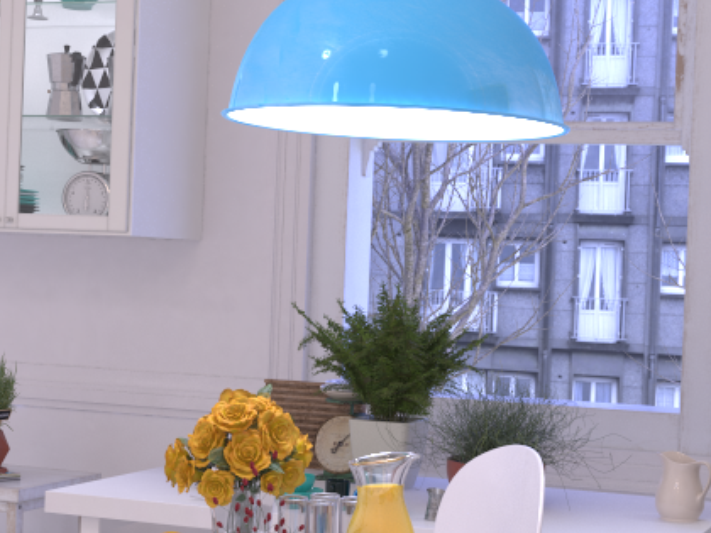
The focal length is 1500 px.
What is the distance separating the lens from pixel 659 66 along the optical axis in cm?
420

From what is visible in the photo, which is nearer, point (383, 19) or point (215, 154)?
point (383, 19)

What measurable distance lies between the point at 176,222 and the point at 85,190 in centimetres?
30

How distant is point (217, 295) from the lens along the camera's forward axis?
4.60 meters

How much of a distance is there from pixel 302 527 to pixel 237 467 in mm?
222

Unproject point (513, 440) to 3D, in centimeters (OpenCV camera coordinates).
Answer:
(36, 39, 337)

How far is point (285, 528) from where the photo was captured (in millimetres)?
2328

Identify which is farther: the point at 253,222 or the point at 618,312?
the point at 618,312

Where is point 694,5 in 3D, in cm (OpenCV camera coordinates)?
(95, -73, 414)

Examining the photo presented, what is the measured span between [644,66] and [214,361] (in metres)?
1.56

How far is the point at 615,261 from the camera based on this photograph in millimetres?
7491

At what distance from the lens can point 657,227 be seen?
740 centimetres

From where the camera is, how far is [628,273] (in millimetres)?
7460

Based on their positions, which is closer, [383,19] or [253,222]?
[383,19]

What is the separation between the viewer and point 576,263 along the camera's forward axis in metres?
7.57

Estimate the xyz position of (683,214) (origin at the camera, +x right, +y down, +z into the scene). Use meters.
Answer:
(1.63, -0.26, 7.35)

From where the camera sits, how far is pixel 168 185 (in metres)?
4.44

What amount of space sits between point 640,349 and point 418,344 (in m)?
3.94

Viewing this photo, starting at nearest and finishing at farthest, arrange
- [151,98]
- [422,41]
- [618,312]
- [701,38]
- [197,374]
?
[422,41], [701,38], [151,98], [197,374], [618,312]

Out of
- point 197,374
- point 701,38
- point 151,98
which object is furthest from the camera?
point 197,374

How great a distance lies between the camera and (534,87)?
2.30 meters

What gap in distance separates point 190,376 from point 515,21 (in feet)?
8.22

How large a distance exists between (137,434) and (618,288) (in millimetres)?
3441
